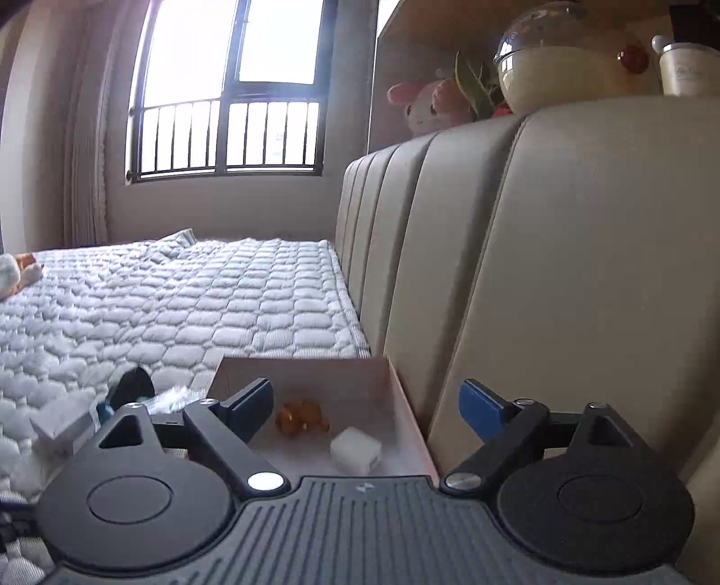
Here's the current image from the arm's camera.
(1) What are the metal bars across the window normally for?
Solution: Keeping people from falling out
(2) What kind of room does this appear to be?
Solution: A bedroom
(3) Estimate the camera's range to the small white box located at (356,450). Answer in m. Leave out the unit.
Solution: 0.300
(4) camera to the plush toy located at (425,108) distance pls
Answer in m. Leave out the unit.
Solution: 0.971
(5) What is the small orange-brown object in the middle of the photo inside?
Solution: It is inside a shallow open box, next to a small white block.
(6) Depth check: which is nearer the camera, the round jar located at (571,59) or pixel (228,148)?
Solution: round jar located at (571,59)
